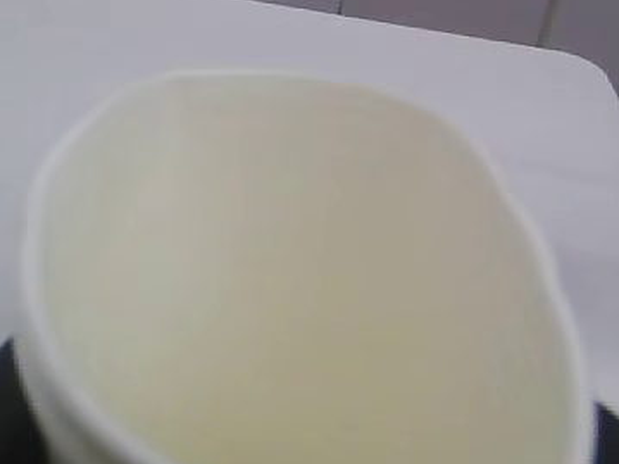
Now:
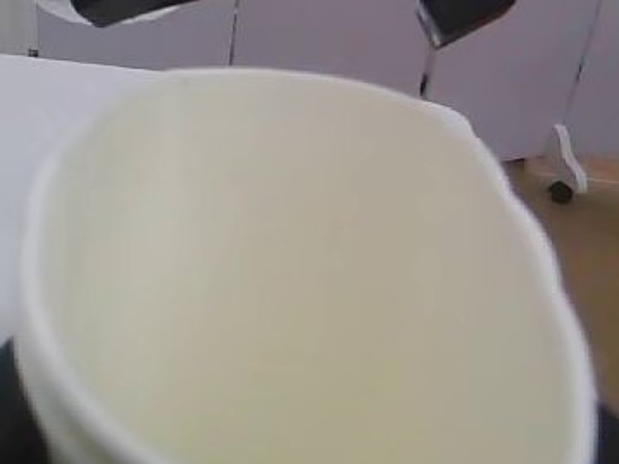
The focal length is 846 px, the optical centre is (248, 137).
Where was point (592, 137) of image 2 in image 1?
out of view
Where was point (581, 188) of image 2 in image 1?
out of view
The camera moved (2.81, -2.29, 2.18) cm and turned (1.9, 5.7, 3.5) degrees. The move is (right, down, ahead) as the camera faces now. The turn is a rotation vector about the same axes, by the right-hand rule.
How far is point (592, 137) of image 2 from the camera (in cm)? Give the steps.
In image 1: out of view, so can't triangulate
Depth by eye ≈ 185.9 cm
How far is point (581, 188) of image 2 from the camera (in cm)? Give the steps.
In image 1: out of view, so can't triangulate
Depth by eye ≈ 184.4 cm
